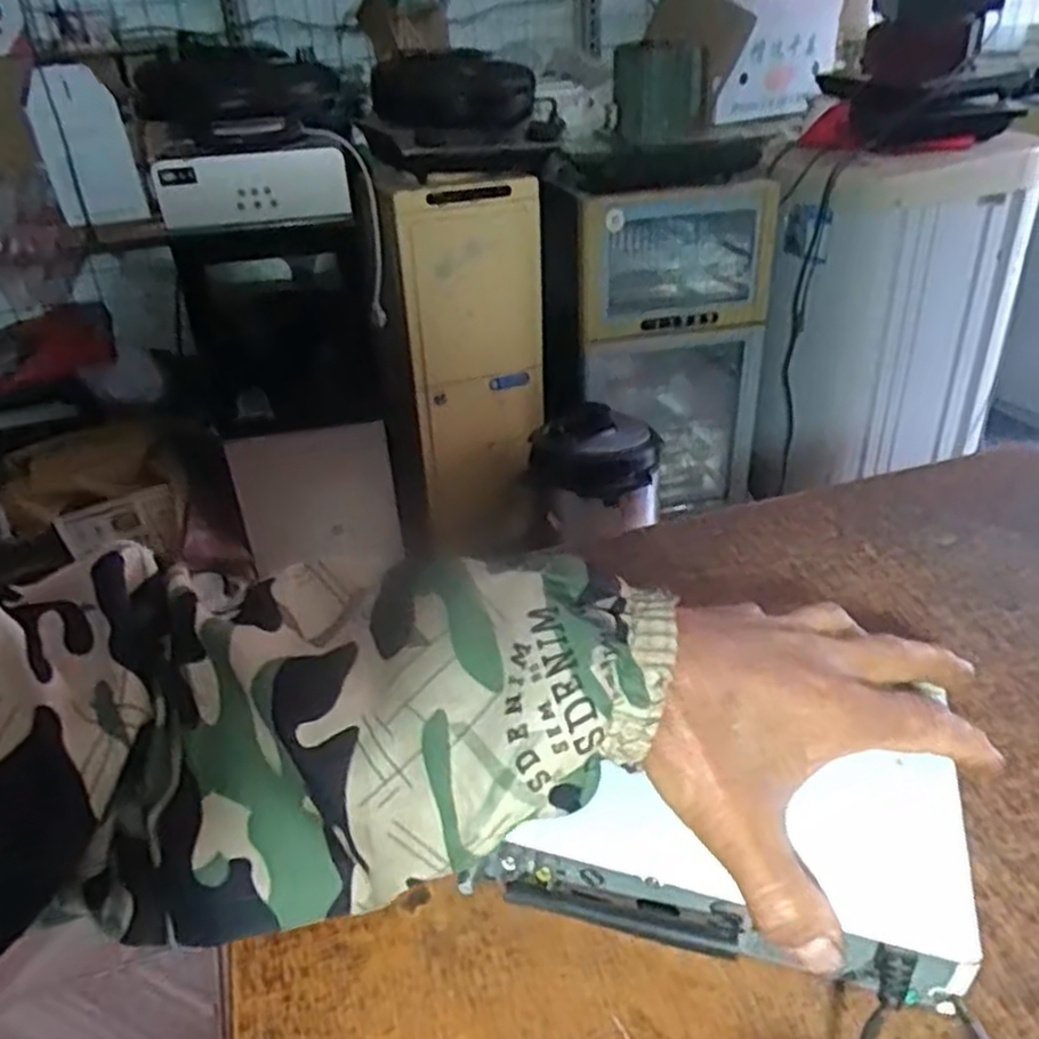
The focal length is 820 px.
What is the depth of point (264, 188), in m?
1.19
